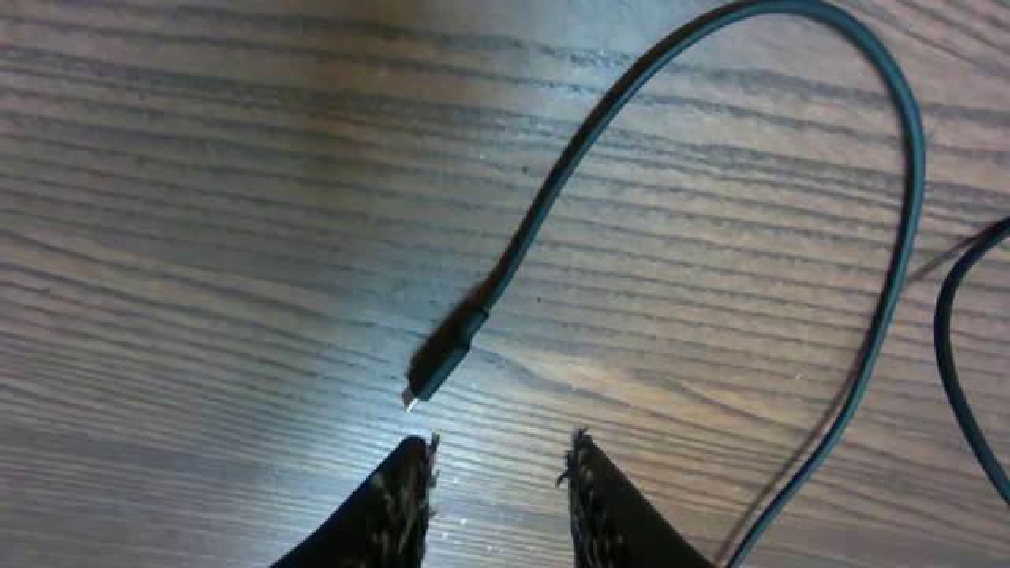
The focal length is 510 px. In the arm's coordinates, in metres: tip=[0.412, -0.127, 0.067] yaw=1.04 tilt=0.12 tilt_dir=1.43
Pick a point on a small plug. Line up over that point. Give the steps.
Small plug: pixel (444, 366)
Spot straight below the gripper: (479, 300)
Error right in the picture: about -0.012 m
Error up in the picture: about -0.023 m
Picture right, in the arm's axes = (cos(yaw), sin(yaw)) = (cos(1.04), sin(1.04)) = (0.506, 0.862)
Picture up, in the arm's axes = (-sin(yaw), cos(yaw)) = (-0.862, 0.506)
Move = error right * picture right + error up * picture up = -0.012 * (0.506, 0.862) + (-0.023) * (-0.862, 0.506) = (0.014, -0.022) m
New position = tip + move = (0.412, -0.127) + (0.014, -0.022) = (0.426, -0.149) m
Length of the move = sqrt(0.014^2 + (-0.022)^2) = 0.026 m
Lined up before the move (within 0.02 m)? 0.026 >= 0.02, so no
